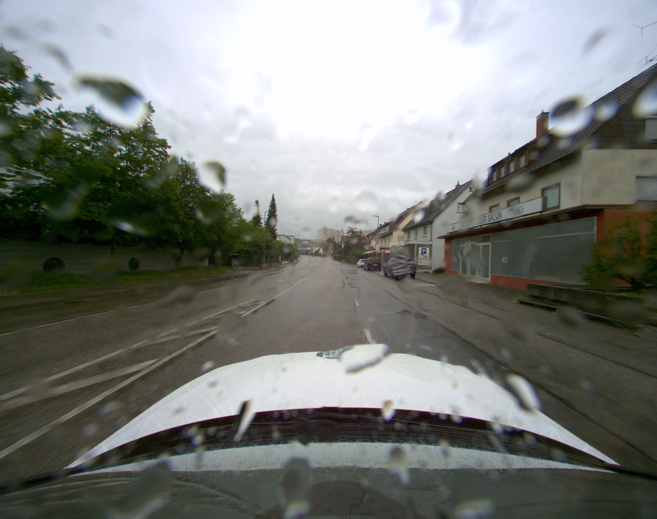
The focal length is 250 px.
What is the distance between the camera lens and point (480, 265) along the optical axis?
50.7 feet

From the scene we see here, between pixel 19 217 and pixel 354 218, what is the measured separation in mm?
72292

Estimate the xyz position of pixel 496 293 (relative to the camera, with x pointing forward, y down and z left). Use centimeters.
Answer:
(1026, 144, -682)

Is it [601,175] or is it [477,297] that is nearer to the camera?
[477,297]

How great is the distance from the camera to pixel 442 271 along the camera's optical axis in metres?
24.8

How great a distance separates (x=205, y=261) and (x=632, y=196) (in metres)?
32.8

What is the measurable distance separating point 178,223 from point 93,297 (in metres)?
8.87

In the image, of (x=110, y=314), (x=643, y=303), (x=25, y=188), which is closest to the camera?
(x=643, y=303)

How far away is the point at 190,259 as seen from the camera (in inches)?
993

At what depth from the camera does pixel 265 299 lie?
9.54 metres

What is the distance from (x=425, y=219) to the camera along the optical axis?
1195 inches

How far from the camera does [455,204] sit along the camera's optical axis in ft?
93.4

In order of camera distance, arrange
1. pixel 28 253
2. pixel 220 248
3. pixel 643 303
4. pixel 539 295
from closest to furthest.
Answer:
pixel 643 303 → pixel 539 295 → pixel 28 253 → pixel 220 248

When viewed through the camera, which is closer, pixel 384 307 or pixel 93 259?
pixel 384 307

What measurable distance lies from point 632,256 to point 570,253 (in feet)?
12.2

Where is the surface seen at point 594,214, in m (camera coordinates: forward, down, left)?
(8.57, -1.51, -9.09)

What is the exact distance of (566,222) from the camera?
9617mm

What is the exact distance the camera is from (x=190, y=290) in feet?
39.2

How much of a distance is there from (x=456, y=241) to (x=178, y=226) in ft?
67.1

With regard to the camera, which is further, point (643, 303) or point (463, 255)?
point (463, 255)

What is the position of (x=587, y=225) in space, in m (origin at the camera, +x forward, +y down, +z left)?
(8.78, -1.16, -9.07)

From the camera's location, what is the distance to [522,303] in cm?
810

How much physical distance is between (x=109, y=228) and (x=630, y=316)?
62.6ft
